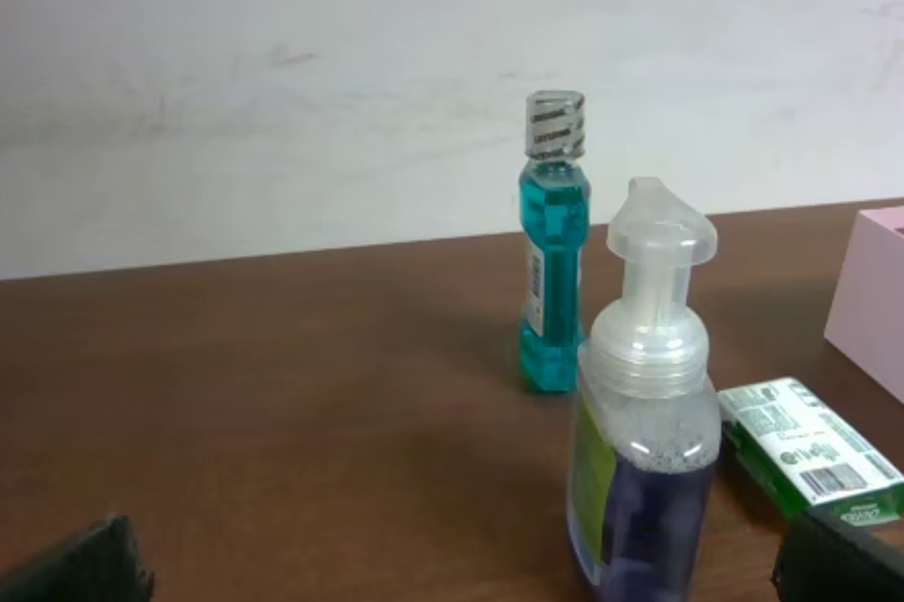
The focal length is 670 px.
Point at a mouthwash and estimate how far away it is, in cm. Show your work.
Pixel: (551, 249)
Edge pixels: (554, 91), (554, 393)
Size in the image = 393 − 91 = 302 px
Actual size ≈ 17.7 cm
Depth = focal length × actual size ÷ size in the image = 670 × 17.7 ÷ 302 = 39.3 cm
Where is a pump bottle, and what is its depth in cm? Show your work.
Pixel: (642, 424)
Edge pixels: (578, 402), (718, 414)
Size in the image = √((718 − 578)² + (414 − 402)²) = 141 px
Actual size ≈ 5.0 cm
Depth = focal length × actual size ÷ size in the image = 670 × 5.0 ÷ 141 = 23.8 cm
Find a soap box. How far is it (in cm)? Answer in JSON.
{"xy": [816, 450], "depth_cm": 32.5}
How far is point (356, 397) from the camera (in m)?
0.424
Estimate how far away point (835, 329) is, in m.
0.456
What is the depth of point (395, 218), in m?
0.624
